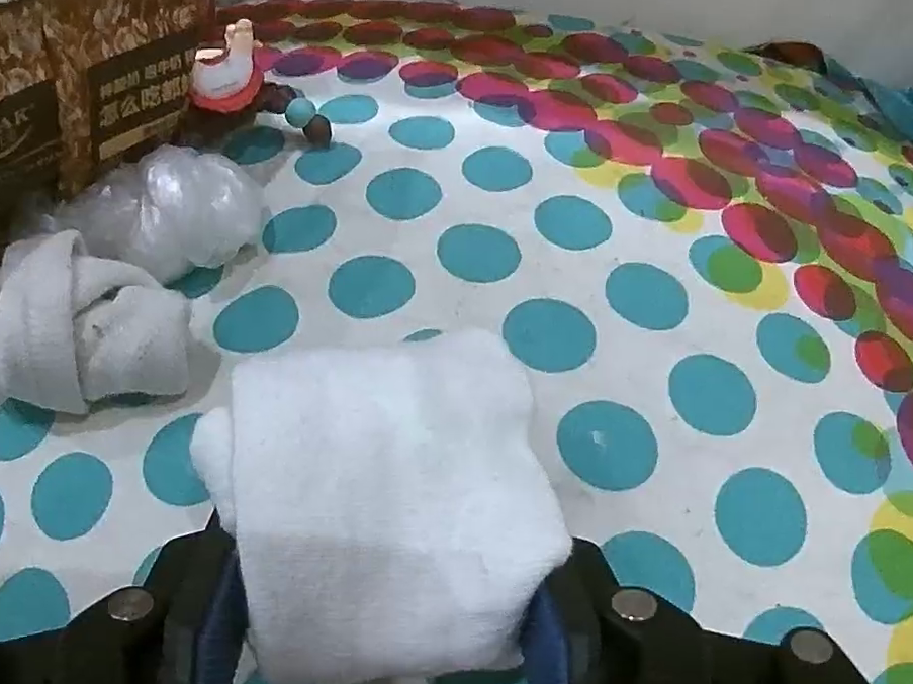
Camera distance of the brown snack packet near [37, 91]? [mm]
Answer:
136 millimetres
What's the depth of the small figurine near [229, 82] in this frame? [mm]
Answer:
195 millimetres
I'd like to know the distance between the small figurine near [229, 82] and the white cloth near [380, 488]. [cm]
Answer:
15.8 centimetres
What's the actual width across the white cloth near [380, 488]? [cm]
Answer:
5.0 centimetres
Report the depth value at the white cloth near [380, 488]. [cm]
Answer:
9.2 centimetres
